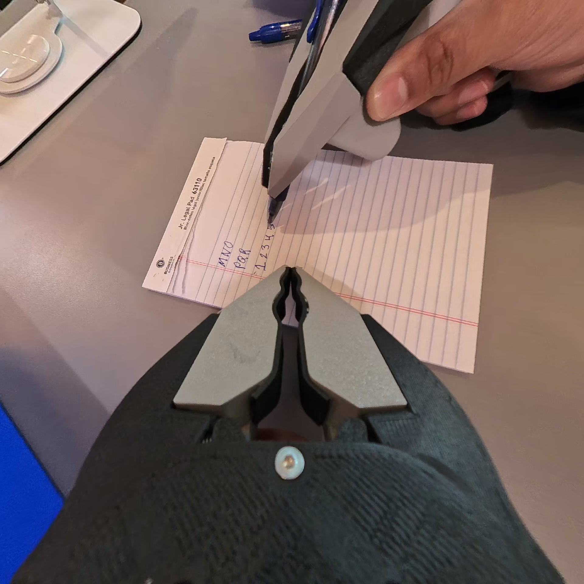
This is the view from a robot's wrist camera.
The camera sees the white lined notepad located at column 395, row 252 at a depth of 15 cm.
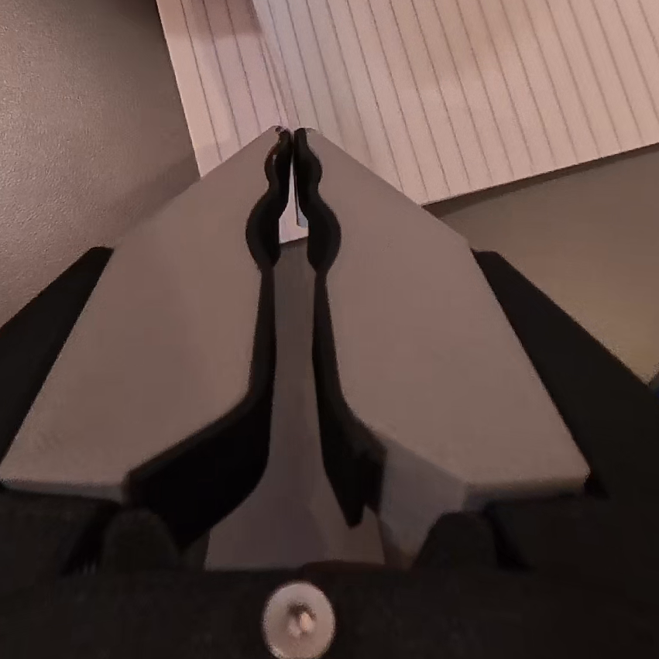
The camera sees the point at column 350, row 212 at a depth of 10 cm.
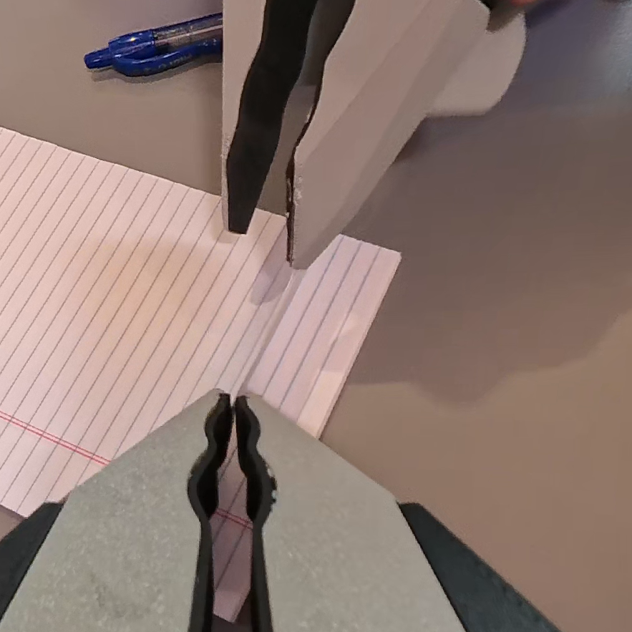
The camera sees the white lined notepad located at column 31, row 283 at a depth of 20 cm.
